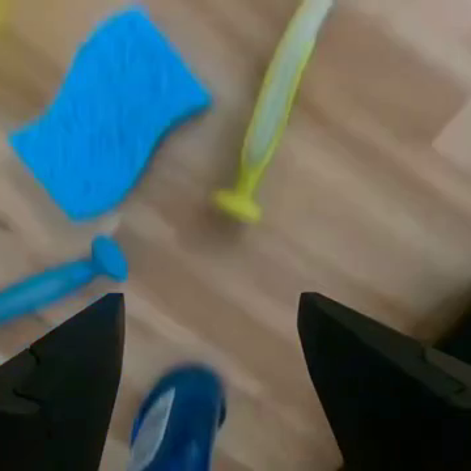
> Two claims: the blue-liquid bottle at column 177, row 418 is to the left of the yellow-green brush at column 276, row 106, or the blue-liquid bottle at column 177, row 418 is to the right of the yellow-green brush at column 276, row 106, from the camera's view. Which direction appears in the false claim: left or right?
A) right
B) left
A
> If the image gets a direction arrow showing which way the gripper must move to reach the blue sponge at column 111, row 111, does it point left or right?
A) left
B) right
A
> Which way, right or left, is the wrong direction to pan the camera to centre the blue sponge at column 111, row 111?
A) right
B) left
A
